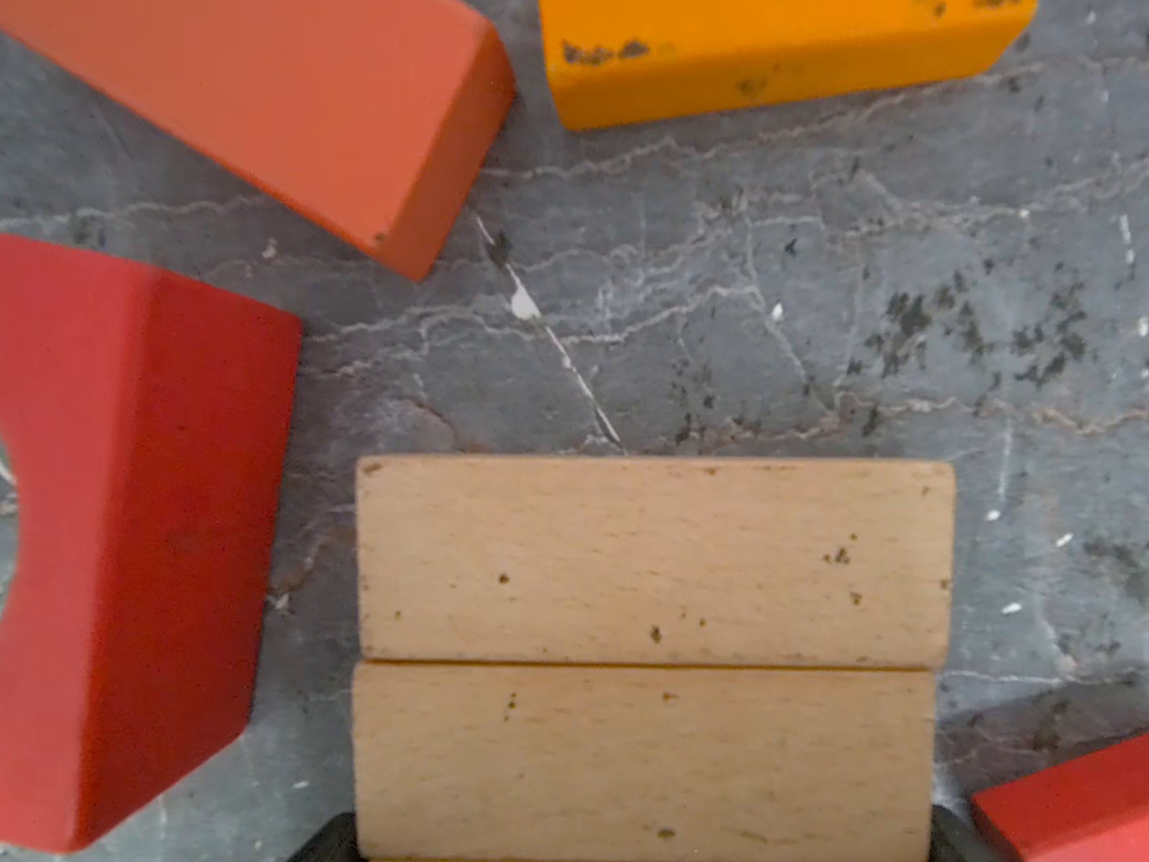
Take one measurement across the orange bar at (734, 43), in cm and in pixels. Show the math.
True span ~ 5.8 cm
Opposite edges: (543, 43), (1011, 43)
Apparent span = 1011 - 543 = 468 px
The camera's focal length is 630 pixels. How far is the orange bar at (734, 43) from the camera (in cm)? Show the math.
Depth = focal length * true span / apparent span = 630 * 5.8 / 468 = 7.8 cm
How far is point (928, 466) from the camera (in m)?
0.08
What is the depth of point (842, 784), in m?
0.08
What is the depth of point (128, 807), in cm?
7.5
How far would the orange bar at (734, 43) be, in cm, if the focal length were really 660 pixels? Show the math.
Depth = focal length * true span / apparent span = 660 * 5.8 / 468 = 8.2 cm
